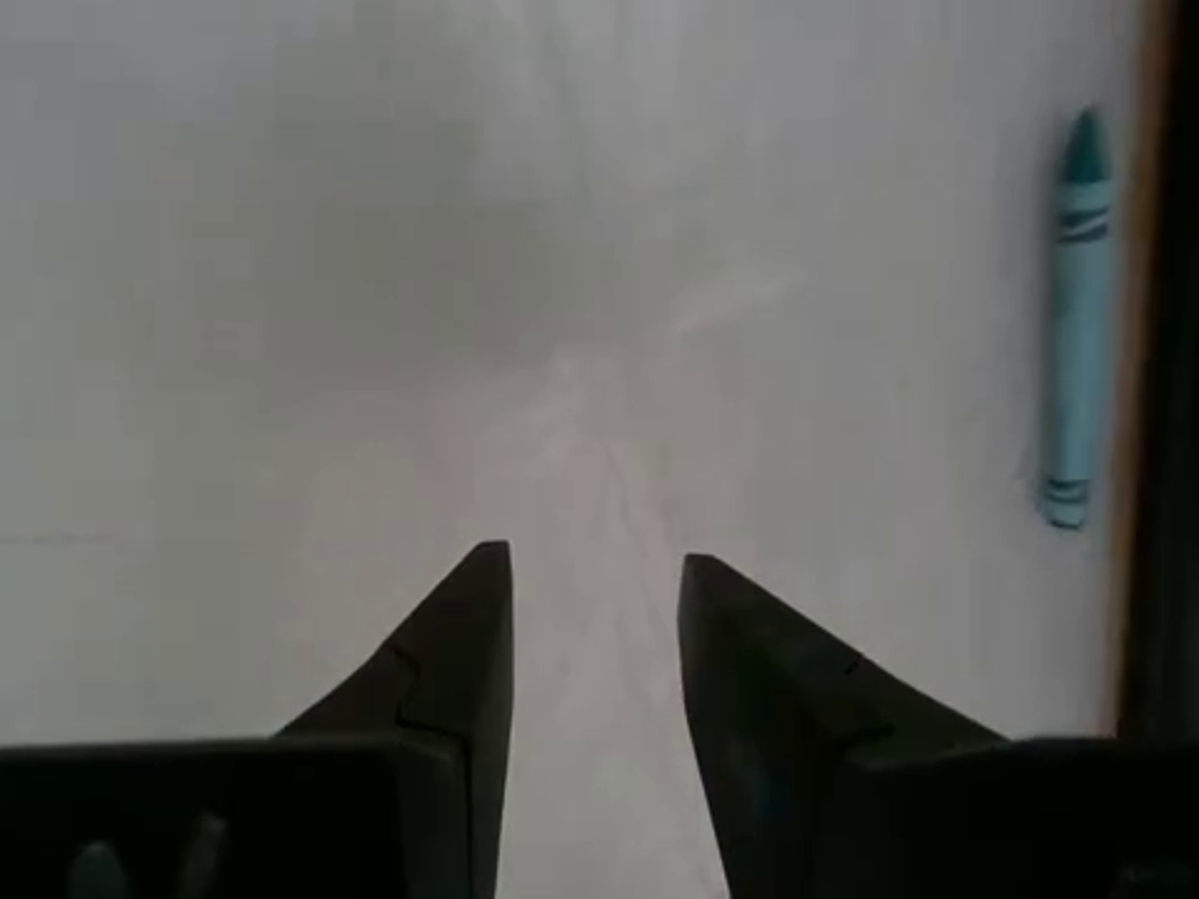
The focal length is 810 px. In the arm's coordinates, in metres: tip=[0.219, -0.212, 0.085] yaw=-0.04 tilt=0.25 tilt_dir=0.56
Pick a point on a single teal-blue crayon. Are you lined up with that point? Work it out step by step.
Single teal-blue crayon: pixel (1070, 315)
Going straight down, the gripper lands at: (523, 486)
Gap right in the picture ≈ 0.119 m
Gap up in the picture ≈ 0.034 m
Picture right, in the arm's axes = (cos(yaw), sin(yaw)) = (cos(-0.04), sin(-0.04)) = (0.999, -0.040)
Picture up, in the arm's axes = (-sin(yaw), cos(yaw)) = (0.040, 0.999)
Move = gap right * picture right + gap up * picture up = 0.119 * (0.999, -0.040) + 0.034 * (0.040, 0.999) = (0.120, 0.029) m
New position = tip + move = (0.219, -0.212) + (0.120, 0.029) = (0.339, -0.183) m
Distance to move = sqrt(0.120^2 + 0.029^2) = 0.123 m
Lined up (within 0.02 m)? 0.123 >= 0.02, so no
